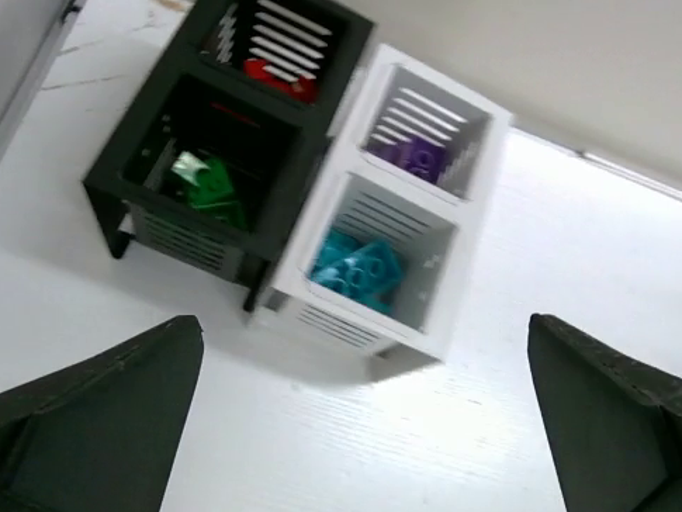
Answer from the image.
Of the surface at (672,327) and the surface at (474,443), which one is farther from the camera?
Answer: surface at (672,327)
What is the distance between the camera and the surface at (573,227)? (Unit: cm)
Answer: 53.0
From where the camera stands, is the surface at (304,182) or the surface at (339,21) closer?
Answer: surface at (304,182)
